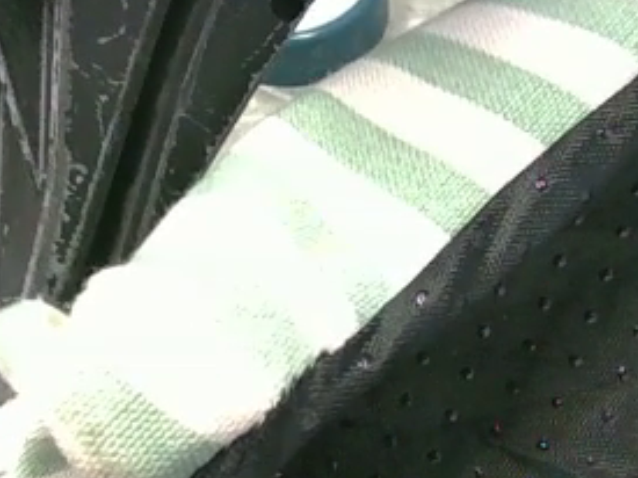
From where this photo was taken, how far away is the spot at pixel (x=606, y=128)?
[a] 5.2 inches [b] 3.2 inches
[a] 5.2 inches
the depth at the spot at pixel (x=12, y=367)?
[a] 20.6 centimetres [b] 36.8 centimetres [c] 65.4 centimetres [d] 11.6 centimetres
[d] 11.6 centimetres
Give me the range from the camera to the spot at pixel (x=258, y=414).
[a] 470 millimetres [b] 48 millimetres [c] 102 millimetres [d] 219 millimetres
[c] 102 millimetres
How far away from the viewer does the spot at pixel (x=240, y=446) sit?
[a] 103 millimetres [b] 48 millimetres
[a] 103 millimetres
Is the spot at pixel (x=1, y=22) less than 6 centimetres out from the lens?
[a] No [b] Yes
[a] No
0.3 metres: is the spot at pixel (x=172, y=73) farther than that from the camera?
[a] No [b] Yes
[a] No
